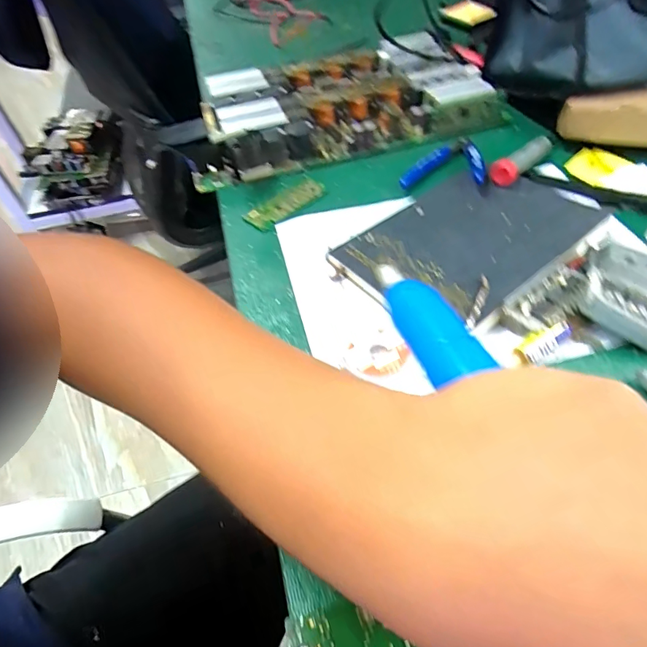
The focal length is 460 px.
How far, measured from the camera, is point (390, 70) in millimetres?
589

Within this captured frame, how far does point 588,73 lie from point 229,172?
373 mm

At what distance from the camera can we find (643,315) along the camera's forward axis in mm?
311

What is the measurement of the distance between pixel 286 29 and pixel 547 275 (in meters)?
0.64

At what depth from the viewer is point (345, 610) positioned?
0.20m

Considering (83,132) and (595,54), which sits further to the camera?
(83,132)

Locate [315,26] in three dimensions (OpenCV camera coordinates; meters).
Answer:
(-0.014, -0.493, 0.758)

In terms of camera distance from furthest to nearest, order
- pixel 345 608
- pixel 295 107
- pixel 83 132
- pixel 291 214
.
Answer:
pixel 83 132, pixel 295 107, pixel 291 214, pixel 345 608

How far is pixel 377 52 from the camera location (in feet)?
1.96

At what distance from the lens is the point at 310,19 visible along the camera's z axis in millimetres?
771

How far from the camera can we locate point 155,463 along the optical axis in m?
1.17

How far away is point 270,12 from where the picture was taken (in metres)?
0.83

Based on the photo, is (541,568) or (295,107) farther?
(295,107)

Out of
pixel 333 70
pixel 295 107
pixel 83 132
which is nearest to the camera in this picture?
pixel 295 107

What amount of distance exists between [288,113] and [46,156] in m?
1.26

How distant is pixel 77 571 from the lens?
1.489ft

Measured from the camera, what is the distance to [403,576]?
0.357ft

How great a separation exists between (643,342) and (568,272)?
70 mm

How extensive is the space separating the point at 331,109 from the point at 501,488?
0.51 metres

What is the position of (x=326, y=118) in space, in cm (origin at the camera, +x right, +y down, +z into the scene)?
(0.3, -23.8, 52.9)

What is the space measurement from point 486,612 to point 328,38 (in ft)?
2.84

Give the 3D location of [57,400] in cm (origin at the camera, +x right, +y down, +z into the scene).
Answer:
(-66.9, 19.4, 114.5)
